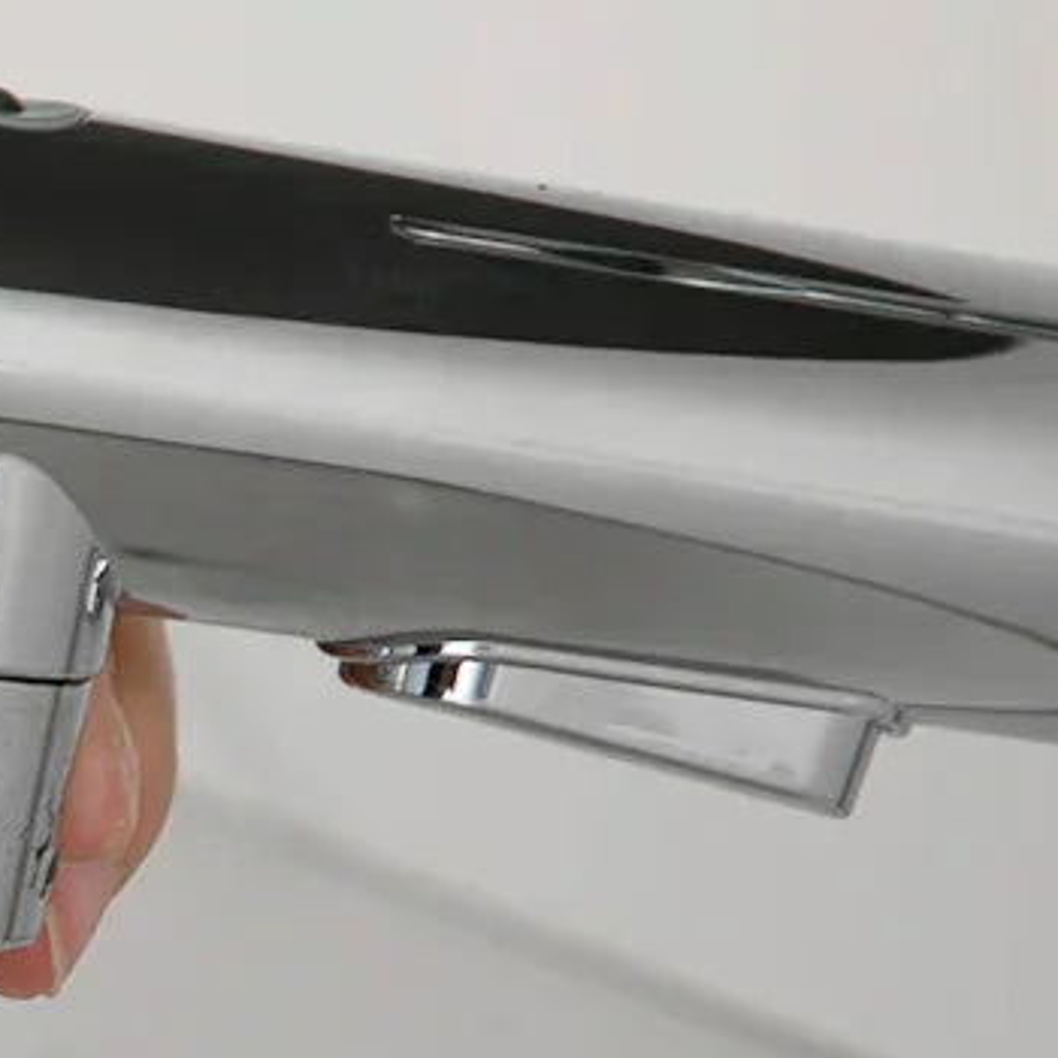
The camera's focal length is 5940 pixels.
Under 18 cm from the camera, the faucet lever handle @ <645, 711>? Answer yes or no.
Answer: no
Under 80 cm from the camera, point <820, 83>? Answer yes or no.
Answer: yes
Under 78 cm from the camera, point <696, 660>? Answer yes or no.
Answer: yes
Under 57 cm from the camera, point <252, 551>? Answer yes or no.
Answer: yes
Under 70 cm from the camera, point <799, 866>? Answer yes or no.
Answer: yes
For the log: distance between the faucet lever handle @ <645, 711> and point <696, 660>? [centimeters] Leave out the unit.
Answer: 0.7
